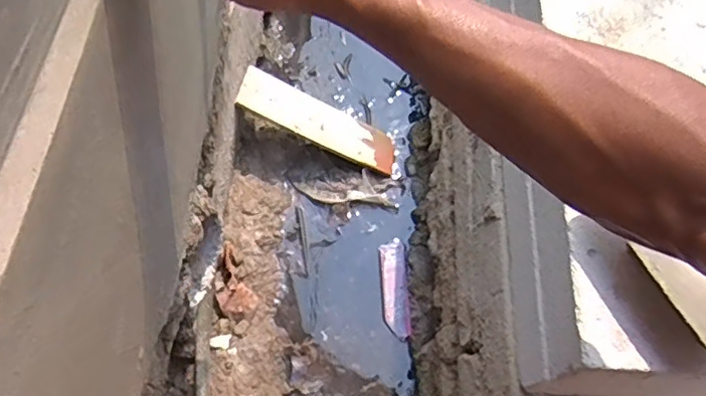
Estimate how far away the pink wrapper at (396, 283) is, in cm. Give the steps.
Endpoints: (394, 239), (401, 340)
Real span ≈ 17.4 cm
Apparent span = √((401 - 394)² + (340 - 239)²) = 101 px
Focal length ≈ 570 px
Depth = focal length · real span / apparent span = 570 · 17.4 / 101 = 98.2 cm
